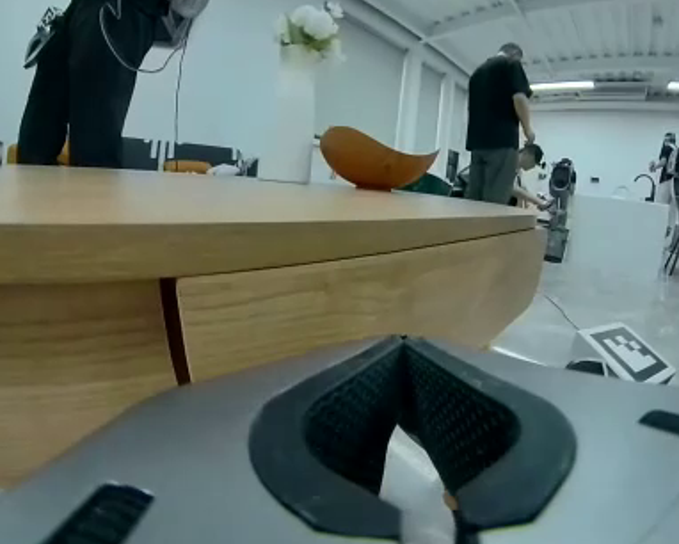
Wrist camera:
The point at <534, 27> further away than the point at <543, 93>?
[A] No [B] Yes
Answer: A
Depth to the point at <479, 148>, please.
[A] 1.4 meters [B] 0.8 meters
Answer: A
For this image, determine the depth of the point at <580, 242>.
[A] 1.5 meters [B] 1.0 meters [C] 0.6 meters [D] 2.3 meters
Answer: A
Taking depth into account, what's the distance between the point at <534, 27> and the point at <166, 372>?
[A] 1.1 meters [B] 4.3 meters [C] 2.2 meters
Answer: B
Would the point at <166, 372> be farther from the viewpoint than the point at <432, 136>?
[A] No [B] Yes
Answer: A
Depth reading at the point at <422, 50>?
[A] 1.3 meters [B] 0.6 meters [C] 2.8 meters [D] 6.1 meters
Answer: C
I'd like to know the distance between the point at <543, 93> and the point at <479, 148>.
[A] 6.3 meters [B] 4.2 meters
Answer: B
